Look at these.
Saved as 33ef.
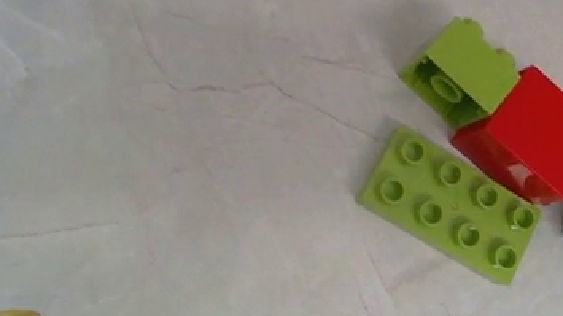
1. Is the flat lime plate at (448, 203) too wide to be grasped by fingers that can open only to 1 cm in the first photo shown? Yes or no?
yes
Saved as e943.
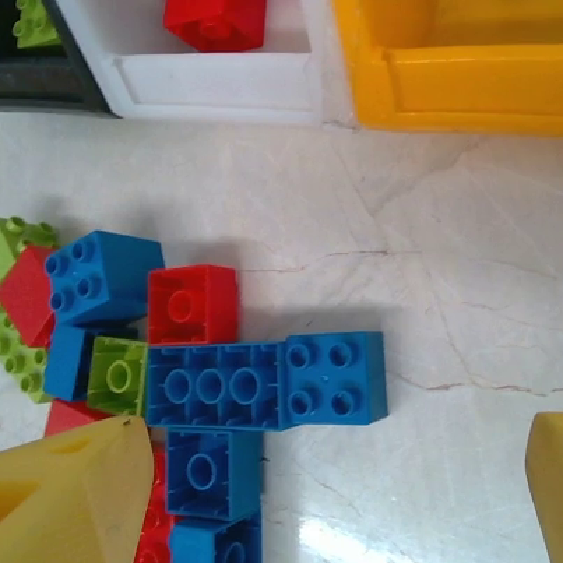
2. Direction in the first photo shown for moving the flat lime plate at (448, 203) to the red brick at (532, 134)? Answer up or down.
up
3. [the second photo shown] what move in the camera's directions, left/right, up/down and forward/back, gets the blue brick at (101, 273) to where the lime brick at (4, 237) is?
7 cm left, 1 cm up and 4 cm forward
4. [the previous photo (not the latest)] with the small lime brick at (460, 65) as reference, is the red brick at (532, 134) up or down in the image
down
